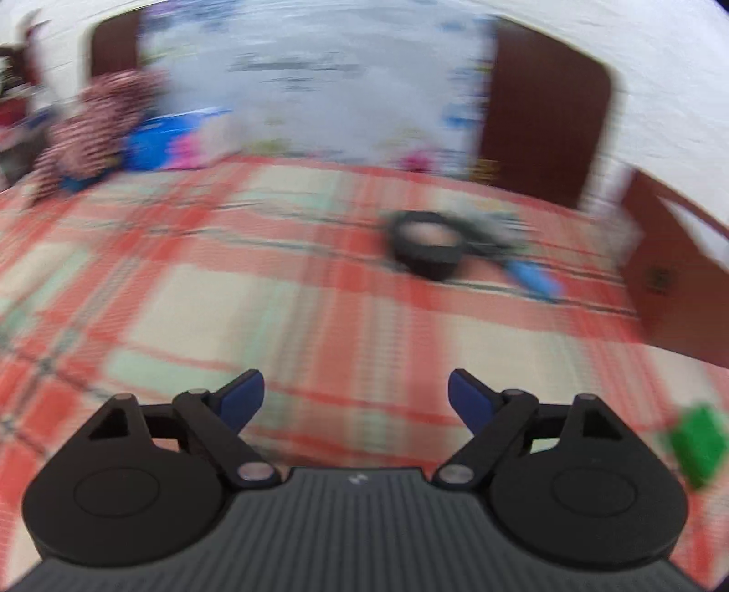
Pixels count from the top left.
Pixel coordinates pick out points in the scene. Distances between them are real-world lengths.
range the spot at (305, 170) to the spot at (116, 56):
0.401 m
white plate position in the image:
white plate not visible
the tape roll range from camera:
0.263 m
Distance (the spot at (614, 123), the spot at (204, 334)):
0.588 m
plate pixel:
not visible
